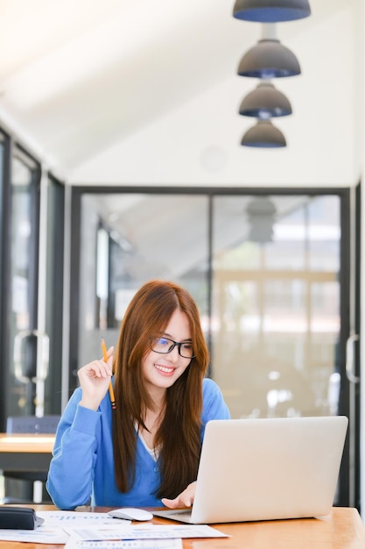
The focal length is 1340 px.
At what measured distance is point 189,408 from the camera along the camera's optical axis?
3789 millimetres

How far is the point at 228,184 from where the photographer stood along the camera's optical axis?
396 inches

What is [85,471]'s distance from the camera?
11.6ft

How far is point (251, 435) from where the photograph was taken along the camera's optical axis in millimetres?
3143

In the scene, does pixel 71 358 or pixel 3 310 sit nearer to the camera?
pixel 3 310

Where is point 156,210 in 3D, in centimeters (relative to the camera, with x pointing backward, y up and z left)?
(-1017, 48, 20)

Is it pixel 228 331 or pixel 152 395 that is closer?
pixel 152 395

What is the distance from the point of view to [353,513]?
3.50 metres

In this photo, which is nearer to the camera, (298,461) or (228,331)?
(298,461)

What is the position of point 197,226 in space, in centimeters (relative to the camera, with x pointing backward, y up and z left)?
(-1013, 36, -11)

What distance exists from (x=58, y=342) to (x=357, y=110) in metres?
2.79

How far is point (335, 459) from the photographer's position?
10.9 feet

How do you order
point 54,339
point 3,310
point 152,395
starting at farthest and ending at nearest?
point 54,339 > point 3,310 > point 152,395

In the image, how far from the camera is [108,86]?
786 cm

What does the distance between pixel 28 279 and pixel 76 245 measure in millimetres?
1493

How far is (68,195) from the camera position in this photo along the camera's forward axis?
33.2 ft

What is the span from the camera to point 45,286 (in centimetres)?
931

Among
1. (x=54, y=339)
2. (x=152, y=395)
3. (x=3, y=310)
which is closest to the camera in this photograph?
(x=152, y=395)

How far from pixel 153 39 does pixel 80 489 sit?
14.0ft

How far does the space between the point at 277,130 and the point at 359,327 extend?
2.24 metres

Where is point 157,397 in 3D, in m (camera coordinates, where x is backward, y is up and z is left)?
(-3.83, -0.35, 0.07)

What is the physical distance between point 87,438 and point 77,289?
6.56 metres

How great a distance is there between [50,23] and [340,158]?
452 cm
